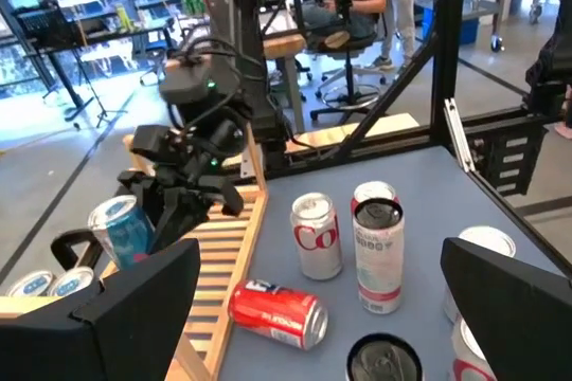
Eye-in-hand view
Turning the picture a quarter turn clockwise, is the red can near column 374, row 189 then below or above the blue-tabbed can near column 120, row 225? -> below
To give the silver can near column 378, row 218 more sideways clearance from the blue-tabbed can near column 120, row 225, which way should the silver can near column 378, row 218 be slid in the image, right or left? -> right
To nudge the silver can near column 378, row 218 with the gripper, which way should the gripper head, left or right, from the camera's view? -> right
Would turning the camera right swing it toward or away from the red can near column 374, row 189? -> toward
